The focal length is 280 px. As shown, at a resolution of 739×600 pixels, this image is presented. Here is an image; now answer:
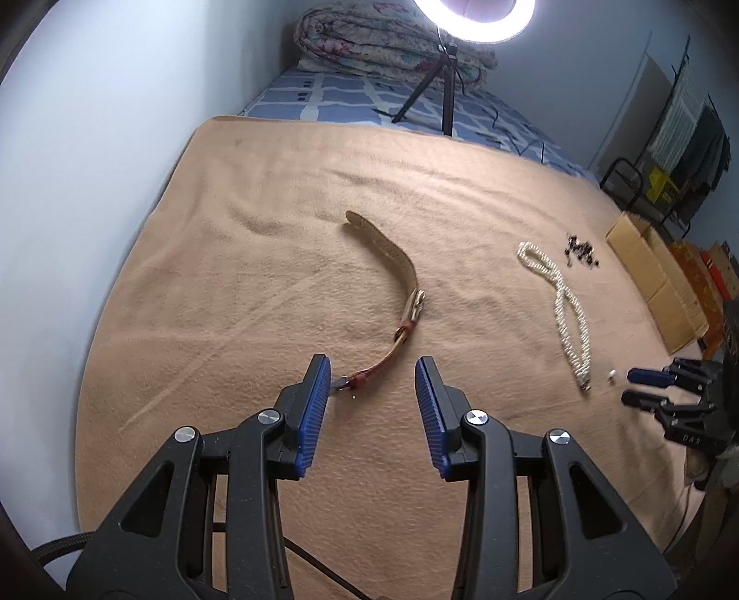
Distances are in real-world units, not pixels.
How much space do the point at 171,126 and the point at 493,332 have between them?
1.400 ft

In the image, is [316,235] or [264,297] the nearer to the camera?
[264,297]

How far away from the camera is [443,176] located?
0.356 metres

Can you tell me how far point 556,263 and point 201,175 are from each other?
1.435 feet

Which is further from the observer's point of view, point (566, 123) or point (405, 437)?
point (566, 123)

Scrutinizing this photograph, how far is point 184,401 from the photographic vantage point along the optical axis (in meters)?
0.142

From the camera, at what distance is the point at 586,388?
195 mm

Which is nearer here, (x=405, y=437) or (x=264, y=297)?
(x=405, y=437)

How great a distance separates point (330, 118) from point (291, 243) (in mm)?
356

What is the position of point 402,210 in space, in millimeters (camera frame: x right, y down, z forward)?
(34, -86, 293)

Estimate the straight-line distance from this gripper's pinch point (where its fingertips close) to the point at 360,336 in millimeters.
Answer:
67

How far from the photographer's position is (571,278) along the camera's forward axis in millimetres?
286

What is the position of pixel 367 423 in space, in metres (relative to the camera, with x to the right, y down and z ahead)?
(-0.002, 0.081, 0.162)

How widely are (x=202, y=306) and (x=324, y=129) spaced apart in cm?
33.3

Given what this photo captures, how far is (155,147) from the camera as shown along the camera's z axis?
227 mm

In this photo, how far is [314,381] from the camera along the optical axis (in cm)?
10.3

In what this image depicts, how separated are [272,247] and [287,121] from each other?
28.8 centimetres

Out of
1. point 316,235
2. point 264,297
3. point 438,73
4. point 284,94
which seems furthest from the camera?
point 284,94

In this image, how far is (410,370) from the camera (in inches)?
7.42

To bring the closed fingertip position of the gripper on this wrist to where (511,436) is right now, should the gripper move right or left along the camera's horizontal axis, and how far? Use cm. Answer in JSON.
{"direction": "right", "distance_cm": 4.0}

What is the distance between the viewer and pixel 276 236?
0.239m

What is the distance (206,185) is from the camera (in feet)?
0.858

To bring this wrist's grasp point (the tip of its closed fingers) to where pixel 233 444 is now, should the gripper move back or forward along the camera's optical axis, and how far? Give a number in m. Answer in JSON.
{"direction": "back", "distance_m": 0.066}

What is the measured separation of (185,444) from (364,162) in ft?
1.160

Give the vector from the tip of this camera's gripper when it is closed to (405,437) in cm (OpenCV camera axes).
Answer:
(2.2, 5.6, 2.9)

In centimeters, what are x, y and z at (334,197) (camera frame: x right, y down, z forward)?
(-3.8, -9.8, 28.6)

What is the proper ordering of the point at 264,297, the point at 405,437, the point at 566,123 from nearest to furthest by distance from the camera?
the point at 405,437
the point at 264,297
the point at 566,123
